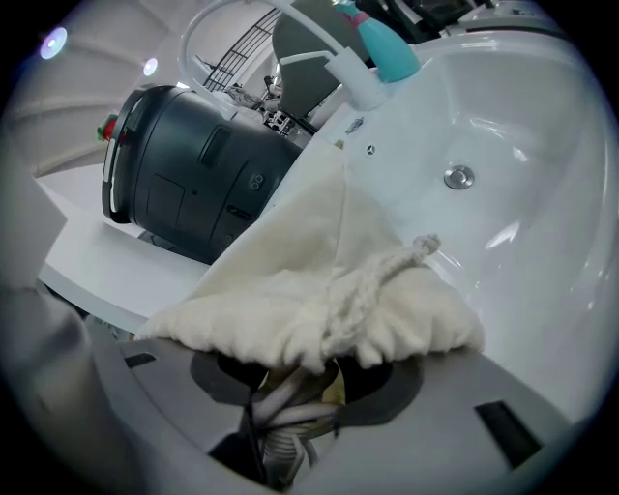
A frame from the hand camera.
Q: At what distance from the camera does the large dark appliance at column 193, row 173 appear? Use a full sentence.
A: Looking through the camera, the large dark appliance at column 193, row 173 is about 34.5 centimeters away.
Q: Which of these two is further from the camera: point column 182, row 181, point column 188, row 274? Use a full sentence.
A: Of point column 182, row 181 and point column 188, row 274, the camera is farther from point column 188, row 274.
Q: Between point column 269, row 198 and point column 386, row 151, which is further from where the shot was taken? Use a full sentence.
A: For point column 386, row 151 versus point column 269, row 198, the deeper object is point column 269, row 198.
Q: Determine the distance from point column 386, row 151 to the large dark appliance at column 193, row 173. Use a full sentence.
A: The direct distance between point column 386, row 151 and the large dark appliance at column 193, row 173 works out to 49.5 centimeters.
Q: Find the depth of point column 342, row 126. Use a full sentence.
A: From the viewpoint of this photo, point column 342, row 126 is 24.9 centimeters away.
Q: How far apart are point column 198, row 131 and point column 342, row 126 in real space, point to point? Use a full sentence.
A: The direct distance between point column 198, row 131 and point column 342, row 126 works out to 39.4 centimeters.
